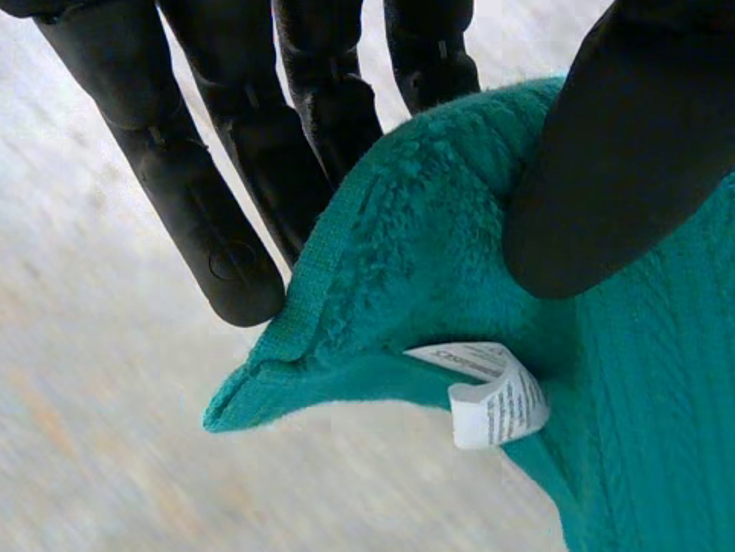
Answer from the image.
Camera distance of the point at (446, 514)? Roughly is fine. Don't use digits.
Sixty-two centimetres
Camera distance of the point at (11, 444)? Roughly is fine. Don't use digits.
Sixty-one centimetres
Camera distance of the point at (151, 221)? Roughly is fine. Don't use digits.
Seventy centimetres
